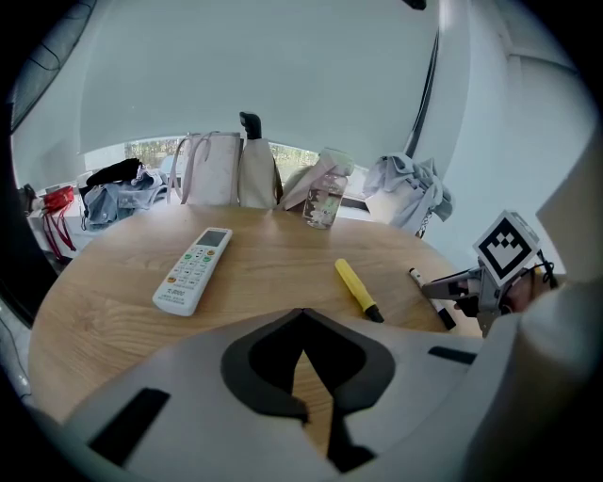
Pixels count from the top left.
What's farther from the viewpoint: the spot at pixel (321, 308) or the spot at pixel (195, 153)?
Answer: The spot at pixel (195, 153)
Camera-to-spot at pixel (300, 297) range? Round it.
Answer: 17 cm
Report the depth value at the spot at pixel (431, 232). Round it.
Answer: 69 cm
